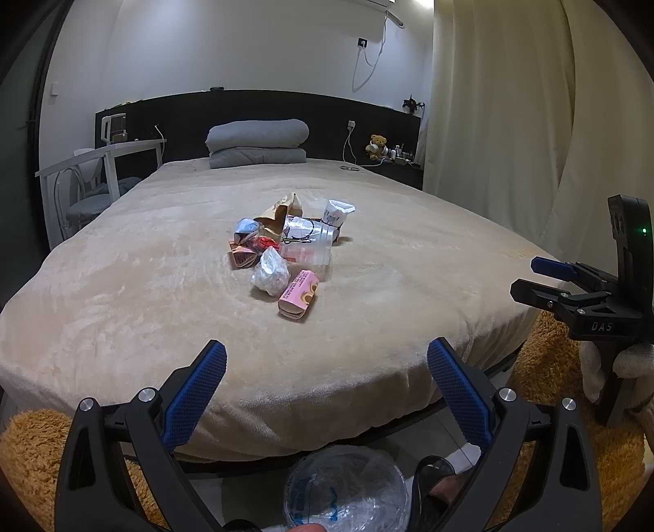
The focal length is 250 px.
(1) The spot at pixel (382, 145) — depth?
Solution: 209.2 centimetres
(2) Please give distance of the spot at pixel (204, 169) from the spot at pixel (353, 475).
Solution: 165.1 centimetres
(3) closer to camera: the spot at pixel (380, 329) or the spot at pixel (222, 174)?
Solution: The spot at pixel (380, 329)
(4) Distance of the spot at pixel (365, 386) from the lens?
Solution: 25.8 centimetres
